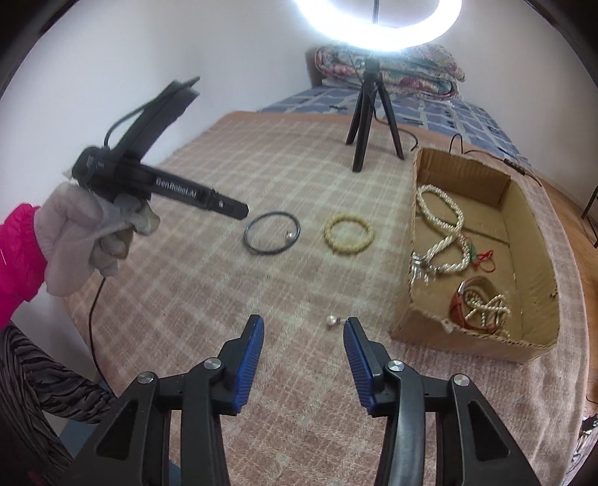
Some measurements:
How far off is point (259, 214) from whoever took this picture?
30.3 centimetres
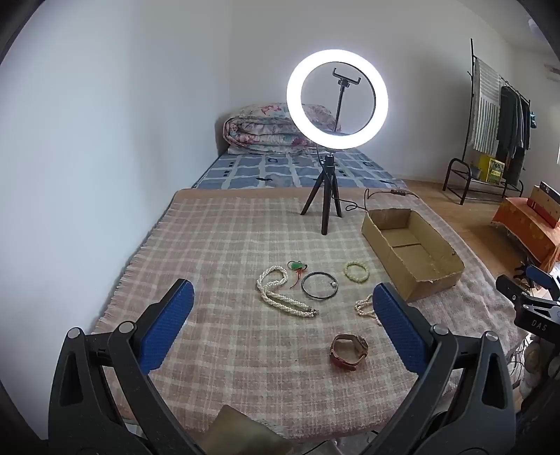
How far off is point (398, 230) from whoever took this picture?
55.5 centimetres
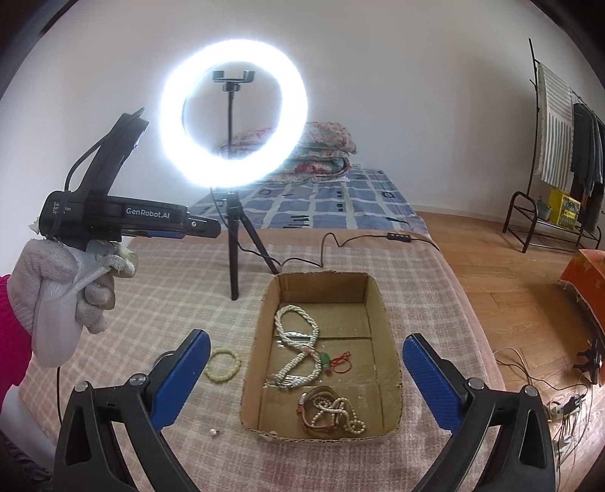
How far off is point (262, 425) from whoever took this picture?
23.3 centimetres
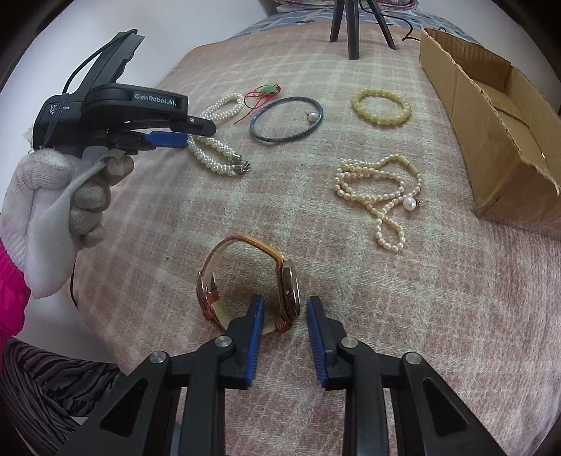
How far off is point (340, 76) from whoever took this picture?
18.9 centimetres
